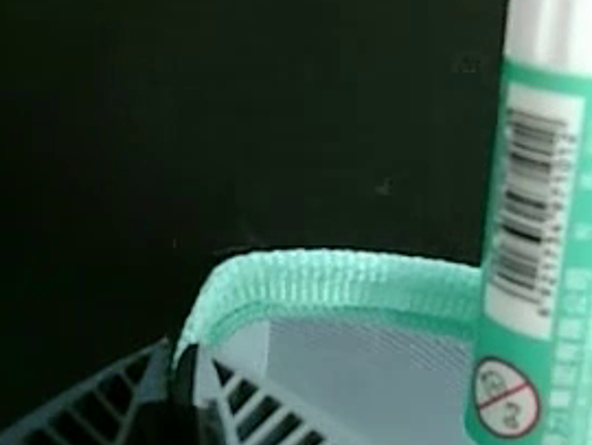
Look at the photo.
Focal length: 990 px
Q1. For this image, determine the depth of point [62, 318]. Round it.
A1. 28 cm.

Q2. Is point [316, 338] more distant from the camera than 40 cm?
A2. No.

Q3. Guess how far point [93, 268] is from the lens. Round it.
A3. 29 cm.

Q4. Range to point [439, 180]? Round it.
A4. 31 cm.

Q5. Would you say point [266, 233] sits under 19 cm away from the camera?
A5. No.

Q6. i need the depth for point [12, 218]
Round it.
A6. 29 cm.

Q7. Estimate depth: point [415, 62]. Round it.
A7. 32 cm.

